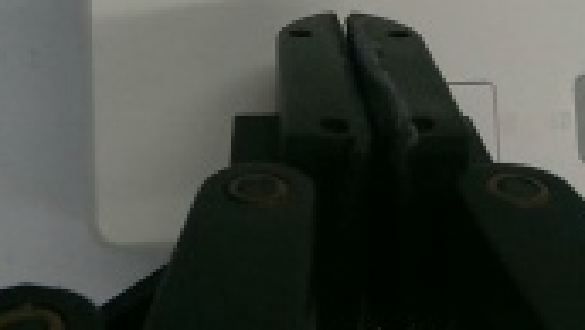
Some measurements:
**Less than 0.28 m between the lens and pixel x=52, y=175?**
yep

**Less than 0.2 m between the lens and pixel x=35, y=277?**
yep

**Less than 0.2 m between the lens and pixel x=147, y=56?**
yep

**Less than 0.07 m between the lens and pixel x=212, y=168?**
nope

